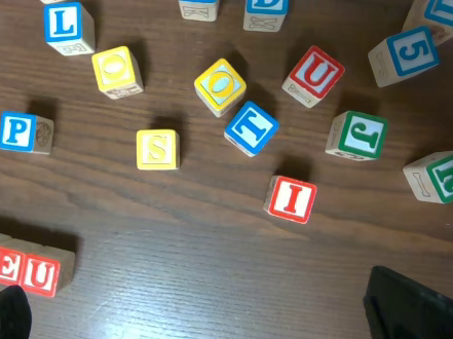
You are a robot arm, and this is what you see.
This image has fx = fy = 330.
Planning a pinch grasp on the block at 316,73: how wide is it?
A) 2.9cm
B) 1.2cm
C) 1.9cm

A) 2.9cm

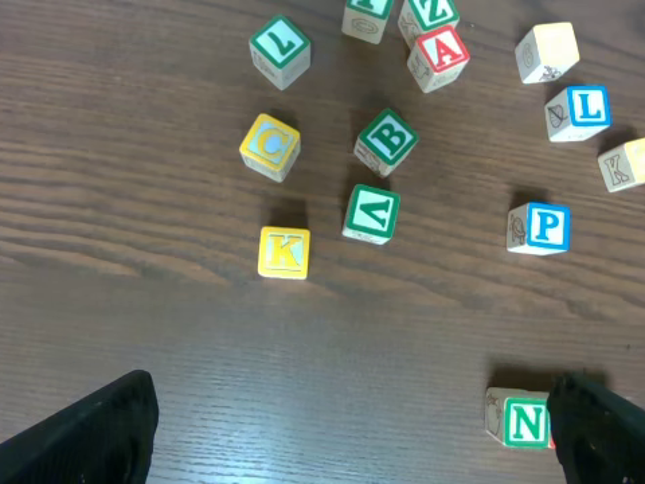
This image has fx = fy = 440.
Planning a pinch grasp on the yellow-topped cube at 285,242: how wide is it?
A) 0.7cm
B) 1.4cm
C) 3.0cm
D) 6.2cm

C) 3.0cm

